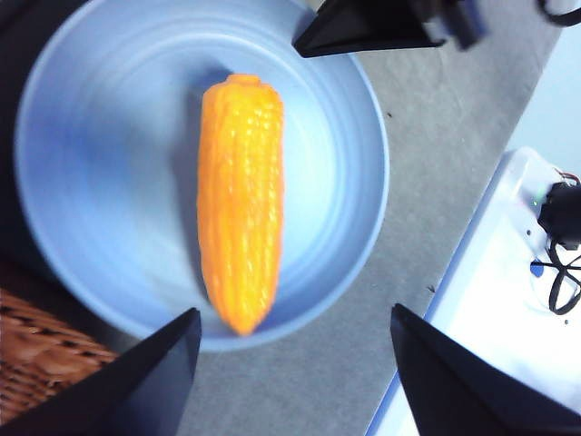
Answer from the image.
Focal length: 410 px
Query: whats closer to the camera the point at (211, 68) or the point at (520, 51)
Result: The point at (211, 68)
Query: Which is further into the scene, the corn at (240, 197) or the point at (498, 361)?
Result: The point at (498, 361)
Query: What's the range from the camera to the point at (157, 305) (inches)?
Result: 9.5 inches
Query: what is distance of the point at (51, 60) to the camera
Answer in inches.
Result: 8.2 inches
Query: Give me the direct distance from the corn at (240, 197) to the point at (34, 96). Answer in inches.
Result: 4.4 inches
